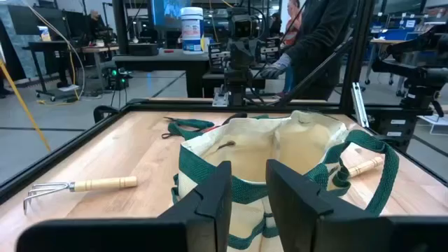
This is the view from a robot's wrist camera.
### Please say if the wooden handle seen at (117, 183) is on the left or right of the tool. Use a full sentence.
Relative to the end effector, the wooden handle seen at (117, 183) falls on the left.

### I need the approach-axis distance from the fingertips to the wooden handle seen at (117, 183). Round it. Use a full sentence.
Measured along the approach axis, the fingertips are short of the wooden handle seen at (117, 183) by 22 cm.

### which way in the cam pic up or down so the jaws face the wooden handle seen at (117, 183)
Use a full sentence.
To aim directly at the wooden handle seen at (117, 183), the end effector must shift, in its own camera frame, down.

